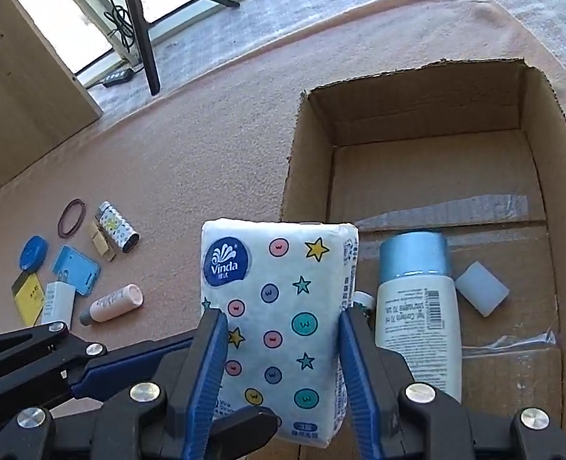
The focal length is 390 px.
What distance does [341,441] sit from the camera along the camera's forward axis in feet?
0.67

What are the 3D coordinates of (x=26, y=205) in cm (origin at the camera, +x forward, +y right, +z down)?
(51.4, -40.3, -3.5)

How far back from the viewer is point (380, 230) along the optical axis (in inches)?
10.17

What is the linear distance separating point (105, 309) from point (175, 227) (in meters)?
0.10

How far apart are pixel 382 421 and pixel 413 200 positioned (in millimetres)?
207

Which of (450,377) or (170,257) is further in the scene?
(170,257)

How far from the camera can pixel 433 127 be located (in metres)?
0.27

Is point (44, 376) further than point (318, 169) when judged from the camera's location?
No

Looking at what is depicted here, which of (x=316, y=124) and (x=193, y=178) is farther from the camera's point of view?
(x=193, y=178)

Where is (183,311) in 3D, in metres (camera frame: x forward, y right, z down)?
(0.300, -0.080, 0.066)

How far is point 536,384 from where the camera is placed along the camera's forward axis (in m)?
0.17

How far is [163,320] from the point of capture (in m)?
0.30

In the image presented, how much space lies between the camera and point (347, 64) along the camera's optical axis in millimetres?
357

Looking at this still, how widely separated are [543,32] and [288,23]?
1.010 feet

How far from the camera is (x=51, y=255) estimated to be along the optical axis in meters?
0.42

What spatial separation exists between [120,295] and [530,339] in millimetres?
308

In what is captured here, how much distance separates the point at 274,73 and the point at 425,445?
15.54 inches

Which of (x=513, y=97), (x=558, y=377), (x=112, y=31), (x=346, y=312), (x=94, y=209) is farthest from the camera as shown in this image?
(x=112, y=31)

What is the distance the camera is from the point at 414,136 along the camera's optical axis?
0.912ft

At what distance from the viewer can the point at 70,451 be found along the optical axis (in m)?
0.06

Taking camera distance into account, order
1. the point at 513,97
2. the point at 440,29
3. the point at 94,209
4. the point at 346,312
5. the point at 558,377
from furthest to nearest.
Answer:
the point at 94,209, the point at 440,29, the point at 513,97, the point at 558,377, the point at 346,312

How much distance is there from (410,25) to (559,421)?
14.77 inches

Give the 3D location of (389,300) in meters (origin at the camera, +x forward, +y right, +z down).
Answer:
(0.205, 0.058, 0.039)
